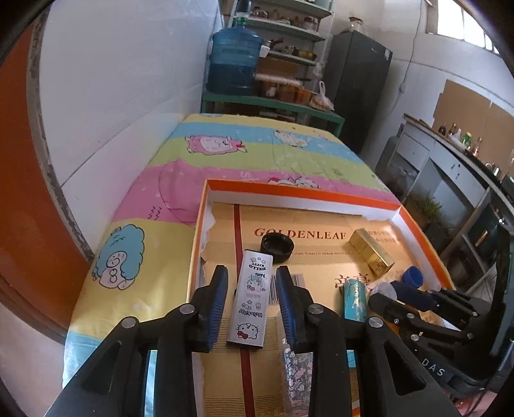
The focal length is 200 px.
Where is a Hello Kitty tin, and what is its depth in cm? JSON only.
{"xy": [247, 329], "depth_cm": 11.9}
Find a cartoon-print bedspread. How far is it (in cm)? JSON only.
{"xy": [138, 274], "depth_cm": 14.5}
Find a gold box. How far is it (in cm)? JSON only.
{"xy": [366, 246], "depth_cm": 19.1}
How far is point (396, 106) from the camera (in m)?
1.493
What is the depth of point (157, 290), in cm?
13.9
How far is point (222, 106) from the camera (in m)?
1.546
